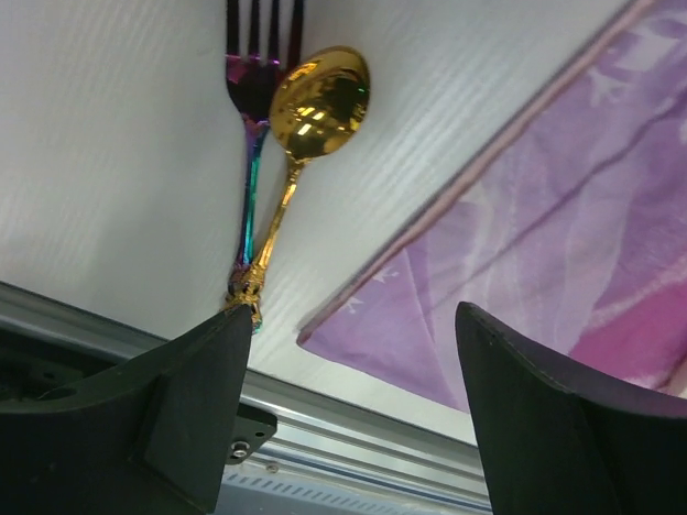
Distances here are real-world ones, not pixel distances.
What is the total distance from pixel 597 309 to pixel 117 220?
26.2 cm

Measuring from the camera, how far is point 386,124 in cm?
17.5

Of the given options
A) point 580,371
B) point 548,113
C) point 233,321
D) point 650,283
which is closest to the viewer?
point 580,371

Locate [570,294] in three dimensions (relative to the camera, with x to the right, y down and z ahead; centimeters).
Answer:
(12.7, 2.1, 23.8)

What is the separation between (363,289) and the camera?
0.231 m

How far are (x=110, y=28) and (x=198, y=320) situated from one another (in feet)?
0.493

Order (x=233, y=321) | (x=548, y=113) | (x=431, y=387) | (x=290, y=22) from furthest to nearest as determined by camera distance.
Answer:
1. (x=431, y=387)
2. (x=548, y=113)
3. (x=290, y=22)
4. (x=233, y=321)

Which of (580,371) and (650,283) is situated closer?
(580,371)

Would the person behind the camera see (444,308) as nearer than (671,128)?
No

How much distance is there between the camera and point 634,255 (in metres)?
0.221

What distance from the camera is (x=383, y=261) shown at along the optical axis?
21.9cm

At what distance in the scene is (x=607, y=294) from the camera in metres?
0.240

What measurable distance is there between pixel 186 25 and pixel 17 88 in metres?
0.070

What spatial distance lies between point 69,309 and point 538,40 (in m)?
0.262

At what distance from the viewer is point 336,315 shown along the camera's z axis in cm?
24.2

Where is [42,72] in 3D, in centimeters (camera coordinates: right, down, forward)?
(-10.9, -6.7, 15.6)

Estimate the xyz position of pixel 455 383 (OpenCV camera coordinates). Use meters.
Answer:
(0.076, 0.086, 0.292)

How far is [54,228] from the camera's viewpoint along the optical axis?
200mm

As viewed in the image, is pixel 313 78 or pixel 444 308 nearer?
pixel 313 78

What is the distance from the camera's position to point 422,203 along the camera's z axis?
7.84 inches

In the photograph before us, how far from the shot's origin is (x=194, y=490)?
0.315 feet

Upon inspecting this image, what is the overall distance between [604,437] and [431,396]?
0.835ft

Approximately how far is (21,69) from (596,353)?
33.5cm
